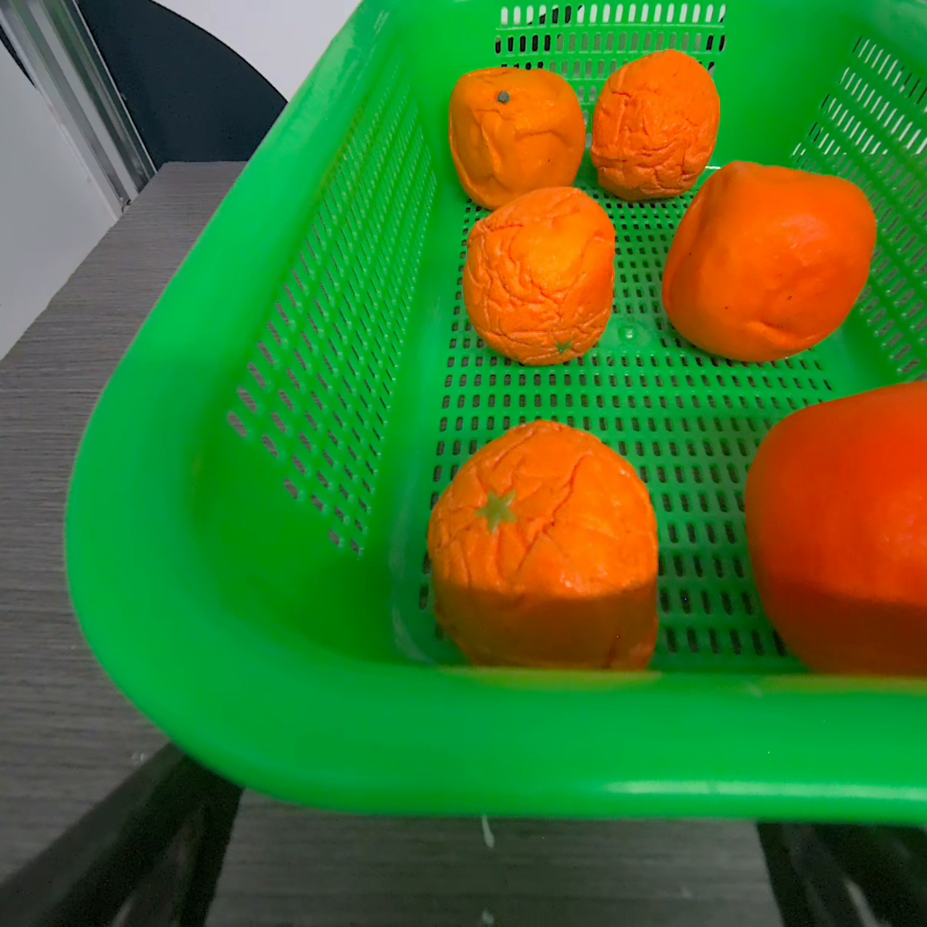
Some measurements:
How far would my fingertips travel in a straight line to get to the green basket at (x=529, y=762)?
4.0 centimeters away.
